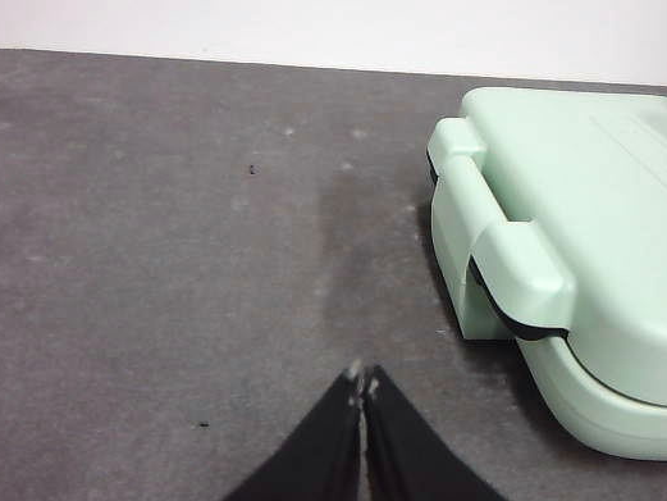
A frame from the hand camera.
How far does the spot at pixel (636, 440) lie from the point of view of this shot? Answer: Approx. 21.2cm.
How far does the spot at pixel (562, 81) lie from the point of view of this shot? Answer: Approx. 71.2cm.
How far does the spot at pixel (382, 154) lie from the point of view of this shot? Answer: Approx. 50.0cm.
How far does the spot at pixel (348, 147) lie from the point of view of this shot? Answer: Approx. 50.7cm.
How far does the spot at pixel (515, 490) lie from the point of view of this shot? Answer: Approx. 23.5cm.
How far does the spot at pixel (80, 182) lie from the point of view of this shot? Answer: Approx. 42.8cm.
